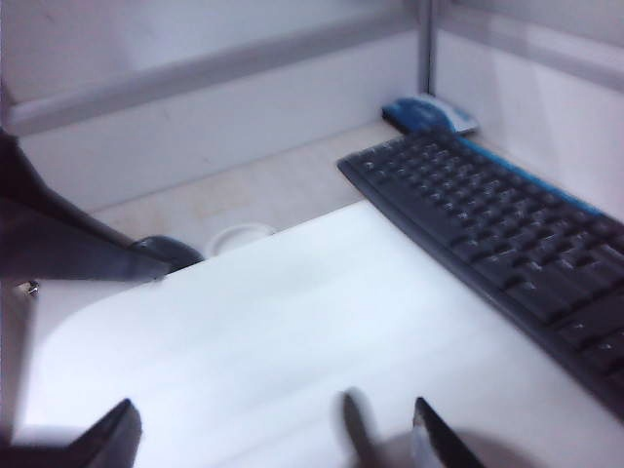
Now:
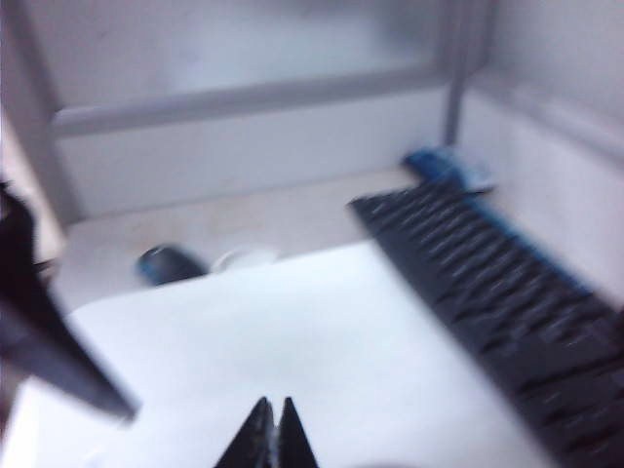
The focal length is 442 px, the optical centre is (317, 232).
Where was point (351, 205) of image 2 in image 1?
[342, 162]
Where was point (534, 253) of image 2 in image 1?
[535, 185]
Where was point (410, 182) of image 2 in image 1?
[394, 135]
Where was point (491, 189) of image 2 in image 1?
[474, 132]
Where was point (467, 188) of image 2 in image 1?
[453, 131]
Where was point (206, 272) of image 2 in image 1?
[200, 259]
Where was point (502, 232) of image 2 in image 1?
[500, 167]
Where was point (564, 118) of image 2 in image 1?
[544, 46]
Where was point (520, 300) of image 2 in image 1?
[531, 233]
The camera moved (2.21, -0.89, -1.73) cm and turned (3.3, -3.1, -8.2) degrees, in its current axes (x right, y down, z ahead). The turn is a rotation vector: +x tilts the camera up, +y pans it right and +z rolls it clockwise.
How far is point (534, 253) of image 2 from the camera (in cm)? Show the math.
In image 1: (535, 185)
Lens distortion: small
With the camera's turn undone = (535, 185) rotated by (-3.3, 3.1, 8.2) degrees = (568, 244)
Parallax in x = 568 - 534 = 34 px
Pixels from centre = 568 - 317 = 251 px
Depth = (focal length * move right - pixels from centre * move ahead) / parallax = (442 * 2.21 - 251 * (-1.73)) / 34 = (976.82 - (-434.23)) / 34 = 1411.05 / 34 = 41.5 cm
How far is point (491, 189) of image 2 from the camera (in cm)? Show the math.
In image 1: (474, 132)
Lens distortion: small
With the camera's turn undone = (474, 132) rotated by (-3.3, 3.1, 8.2) degrees = (511, 182)
Parallax in x = 511 - 491 = 20 px
Pixels from centre = 511 - 317 = 194 px
Depth = (focal length * move right - pixels from centre * move ahead) / parallax = (442 * 2.21 - 194 * (-1.73)) / 20 = (976.82 - (-335.62)) / 20 = 1312.44 / 20 = 65.6 cm
